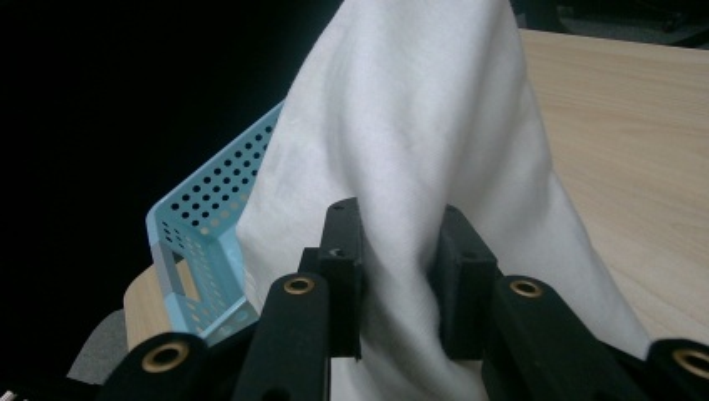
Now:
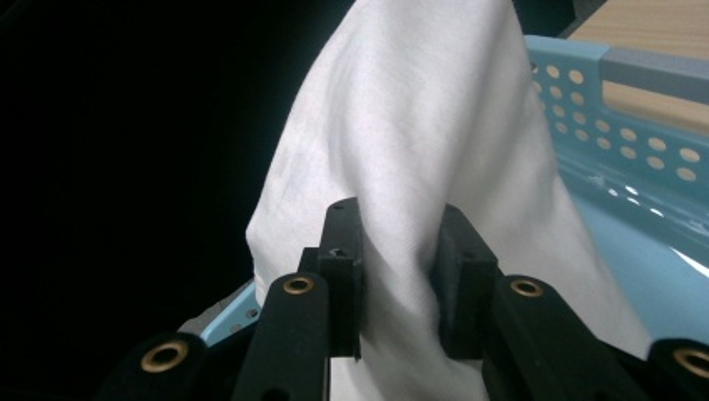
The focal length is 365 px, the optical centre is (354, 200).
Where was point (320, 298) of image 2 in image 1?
on the gripper
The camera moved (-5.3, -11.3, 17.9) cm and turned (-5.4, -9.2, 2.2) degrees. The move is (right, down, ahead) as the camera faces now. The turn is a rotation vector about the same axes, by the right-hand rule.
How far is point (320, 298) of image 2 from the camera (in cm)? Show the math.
In image 1: it moves with the camera, so can't triangulate
Estimated depth: about 6.4 cm
